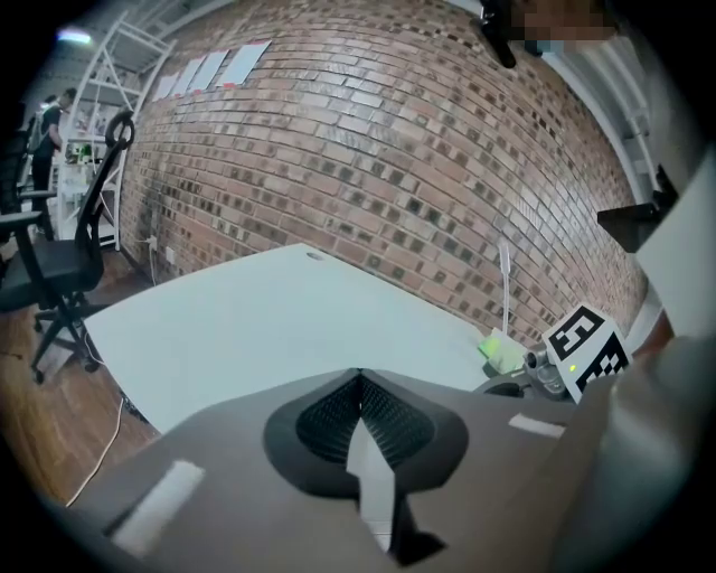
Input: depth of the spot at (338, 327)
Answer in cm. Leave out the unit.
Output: 25.9
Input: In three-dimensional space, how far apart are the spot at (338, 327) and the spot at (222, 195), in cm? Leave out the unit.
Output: 78.0
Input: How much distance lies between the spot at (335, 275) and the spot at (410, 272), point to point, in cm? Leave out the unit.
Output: 30.1
